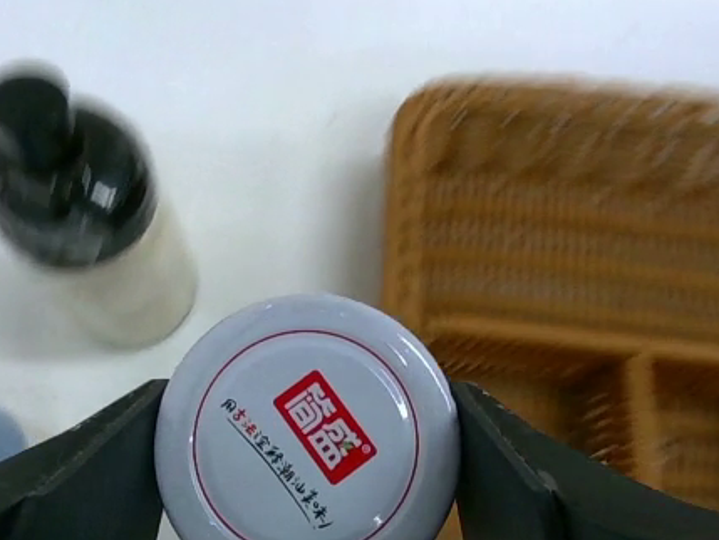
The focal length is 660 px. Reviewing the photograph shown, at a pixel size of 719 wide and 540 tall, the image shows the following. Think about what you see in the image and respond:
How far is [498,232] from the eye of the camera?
34.2cm

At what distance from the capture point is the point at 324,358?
5.08 inches

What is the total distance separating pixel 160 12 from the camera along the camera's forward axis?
0.393 meters

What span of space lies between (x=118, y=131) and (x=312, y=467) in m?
0.152

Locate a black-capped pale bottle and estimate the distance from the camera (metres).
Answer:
(84, 223), 0.214 metres

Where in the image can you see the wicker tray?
(644, 334)

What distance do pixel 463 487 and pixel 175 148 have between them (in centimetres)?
27.8

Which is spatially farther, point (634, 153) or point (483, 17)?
point (483, 17)

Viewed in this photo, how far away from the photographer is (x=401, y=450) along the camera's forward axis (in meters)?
0.124

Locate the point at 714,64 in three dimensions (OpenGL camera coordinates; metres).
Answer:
(0.216, 0.124, -0.416)

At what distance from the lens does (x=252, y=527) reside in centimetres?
11.9

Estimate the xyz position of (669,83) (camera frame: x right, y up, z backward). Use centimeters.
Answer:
(18.5, 11.1, -40.6)

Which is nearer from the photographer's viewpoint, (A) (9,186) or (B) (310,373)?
(B) (310,373)

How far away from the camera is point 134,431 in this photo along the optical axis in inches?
4.56

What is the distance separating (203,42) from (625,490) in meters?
0.366

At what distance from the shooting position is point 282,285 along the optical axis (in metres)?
0.328

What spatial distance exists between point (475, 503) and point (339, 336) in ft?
0.135

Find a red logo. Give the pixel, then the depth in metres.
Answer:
[325, 428], 0.125 metres

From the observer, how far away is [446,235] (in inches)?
13.31

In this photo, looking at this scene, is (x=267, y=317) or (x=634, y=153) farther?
(x=634, y=153)
